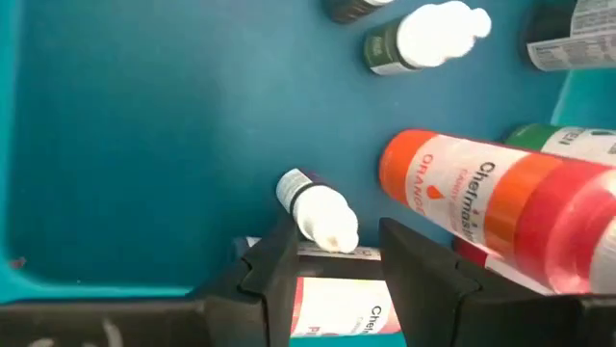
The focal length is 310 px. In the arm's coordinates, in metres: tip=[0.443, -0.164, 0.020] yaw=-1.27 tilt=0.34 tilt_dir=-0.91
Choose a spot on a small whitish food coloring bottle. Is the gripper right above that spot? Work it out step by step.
Small whitish food coloring bottle: at (315, 203)
Spot straight below the gripper: (338, 228)
Error right in the picture: about -0.012 m
Error up in the picture: about 0.013 m
Picture right, in the arm's axes = (cos(yaw), sin(yaw)) = (cos(-1.27), sin(-1.27)) = (0.296, -0.955)
Picture up, in the arm's axes = (-sin(yaw), cos(yaw)) = (0.955, 0.296)
Move = error right * picture right + error up * picture up = -0.012 * (0.296, -0.955) + 0.013 * (0.955, 0.296) = (0.009, 0.015) m
Goal = tip + move = (0.443, -0.164) + (0.009, 0.015) = (0.452, -0.149) m
Distance to move = sqrt(0.009^2 + 0.015^2) = 0.017 m
Lined up (within 0.02 m)? 0.017 < 0.02, so yes
